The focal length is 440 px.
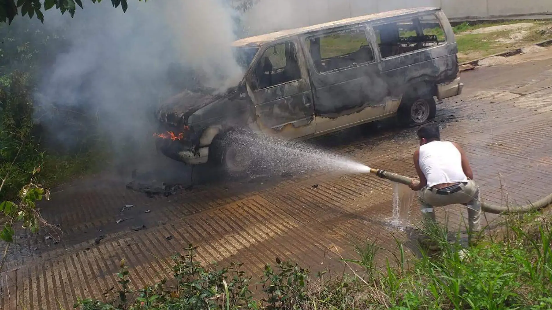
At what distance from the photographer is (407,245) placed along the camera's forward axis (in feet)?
12.5

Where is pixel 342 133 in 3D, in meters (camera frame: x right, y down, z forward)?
(1.20, -0.39, 7.88)

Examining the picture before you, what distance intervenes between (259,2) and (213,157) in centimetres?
522

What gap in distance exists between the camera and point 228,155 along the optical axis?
618cm

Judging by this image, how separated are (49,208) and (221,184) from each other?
2.38m

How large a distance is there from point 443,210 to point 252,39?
3833mm

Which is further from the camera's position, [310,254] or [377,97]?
[377,97]

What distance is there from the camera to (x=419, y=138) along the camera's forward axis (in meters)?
3.80

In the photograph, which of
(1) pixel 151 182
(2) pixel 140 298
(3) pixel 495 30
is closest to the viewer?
(2) pixel 140 298

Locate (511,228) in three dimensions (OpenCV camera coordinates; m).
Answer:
(1.75, 0.54, 3.26)

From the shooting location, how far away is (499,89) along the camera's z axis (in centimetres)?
934

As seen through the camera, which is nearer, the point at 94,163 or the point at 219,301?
the point at 219,301

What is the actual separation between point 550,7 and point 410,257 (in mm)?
18091

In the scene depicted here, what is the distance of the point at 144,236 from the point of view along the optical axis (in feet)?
15.8

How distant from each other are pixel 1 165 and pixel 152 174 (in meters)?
2.72

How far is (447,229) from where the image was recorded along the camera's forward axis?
366 cm

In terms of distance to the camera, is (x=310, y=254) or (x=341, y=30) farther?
(x=341, y=30)

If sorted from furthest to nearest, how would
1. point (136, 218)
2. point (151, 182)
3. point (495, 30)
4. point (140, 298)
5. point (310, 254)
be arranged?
1. point (495, 30)
2. point (151, 182)
3. point (136, 218)
4. point (310, 254)
5. point (140, 298)

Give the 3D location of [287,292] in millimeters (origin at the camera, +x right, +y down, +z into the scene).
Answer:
(74, 879, 2811)

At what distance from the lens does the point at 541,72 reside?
10289mm

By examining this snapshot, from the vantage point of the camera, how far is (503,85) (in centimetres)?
966

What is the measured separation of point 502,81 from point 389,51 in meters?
4.45

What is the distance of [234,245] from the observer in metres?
4.36
